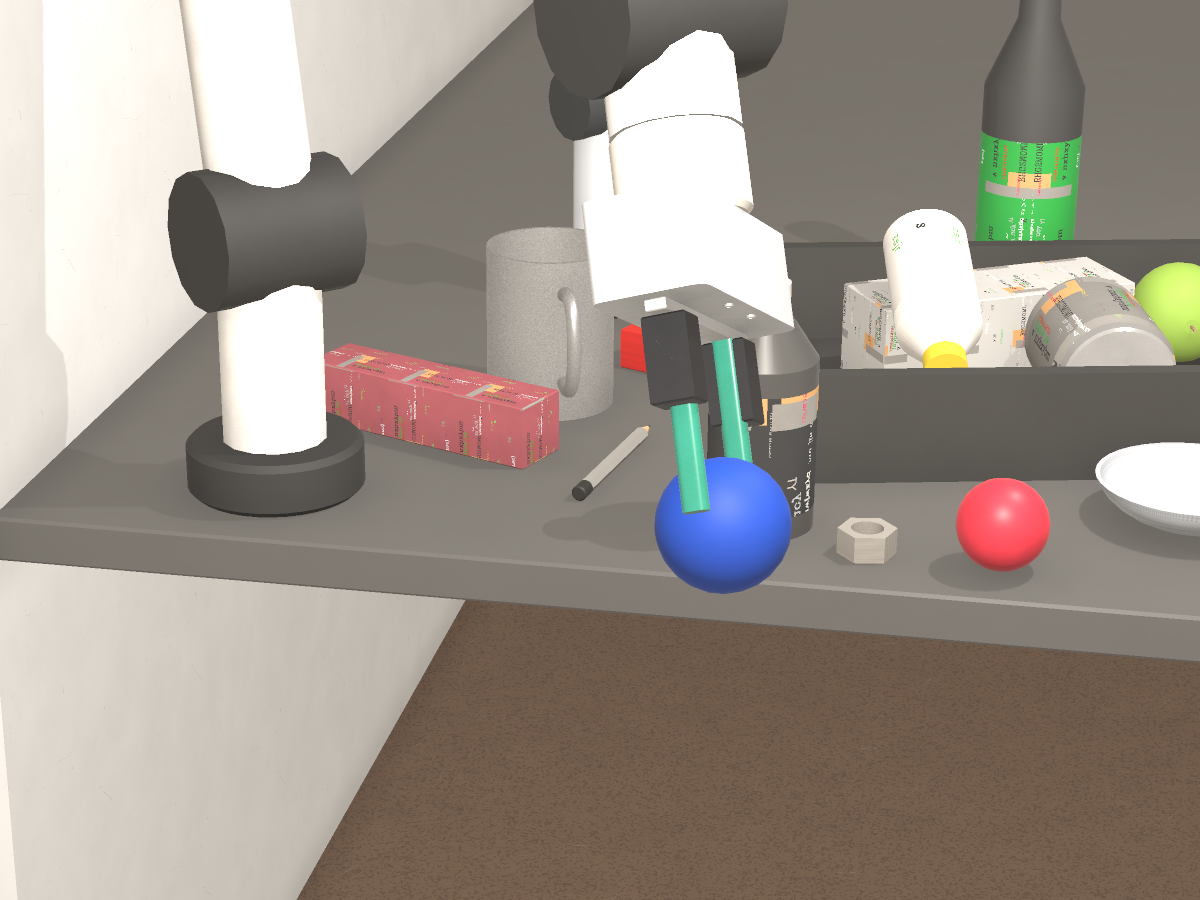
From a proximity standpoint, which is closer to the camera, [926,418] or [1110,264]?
[926,418]

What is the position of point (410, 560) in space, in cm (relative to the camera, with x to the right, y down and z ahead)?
(-11.7, 6.8, 159.2)

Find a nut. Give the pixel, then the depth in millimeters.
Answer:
[867,540], 1574 millimeters

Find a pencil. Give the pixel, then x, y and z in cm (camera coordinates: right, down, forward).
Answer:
(610, 463), at (0.7, 0.9, 170.8)

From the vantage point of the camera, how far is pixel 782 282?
1320mm

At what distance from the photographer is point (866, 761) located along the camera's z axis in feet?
8.74

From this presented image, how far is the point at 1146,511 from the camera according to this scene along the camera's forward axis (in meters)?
1.60

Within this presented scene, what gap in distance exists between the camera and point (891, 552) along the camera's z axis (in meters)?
1.59

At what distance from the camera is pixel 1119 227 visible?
7.432 ft

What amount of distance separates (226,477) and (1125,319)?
0.61 m

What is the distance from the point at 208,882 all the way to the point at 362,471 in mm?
597

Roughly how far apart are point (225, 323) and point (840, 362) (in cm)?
50.6

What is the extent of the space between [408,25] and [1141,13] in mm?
1014

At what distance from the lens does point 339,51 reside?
2336 millimetres

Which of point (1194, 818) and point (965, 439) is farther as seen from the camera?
point (1194, 818)

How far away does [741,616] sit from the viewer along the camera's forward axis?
1565 millimetres

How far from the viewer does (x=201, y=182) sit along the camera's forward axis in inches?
62.21

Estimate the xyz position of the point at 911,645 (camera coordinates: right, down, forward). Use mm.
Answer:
(352, 221, 2923)

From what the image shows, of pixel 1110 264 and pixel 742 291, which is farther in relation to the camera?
pixel 1110 264
